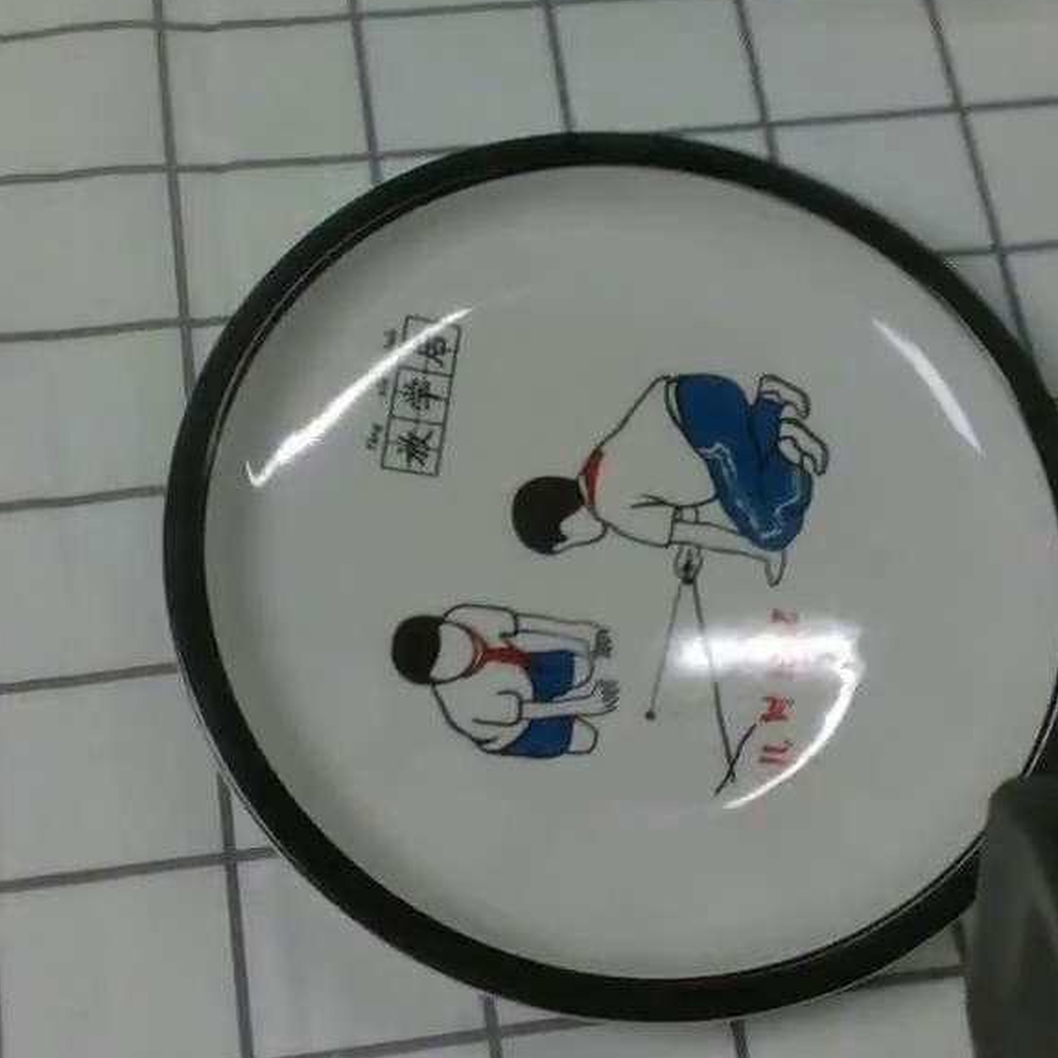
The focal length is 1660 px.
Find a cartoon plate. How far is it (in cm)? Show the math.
Location: (323, 682)
Edges: (369, 929), (884, 219)
Span in pixels = sqrt((884 - 369)^2 + (929 - 219)^2) = 877 px
Real span: about 18.6 cm
Depth = focal length * real span / span in pixels = 1660 * 18.6 / 877 = 35.2 cm
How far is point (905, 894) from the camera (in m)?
0.318
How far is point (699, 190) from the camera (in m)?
0.370
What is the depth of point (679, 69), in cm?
40.4
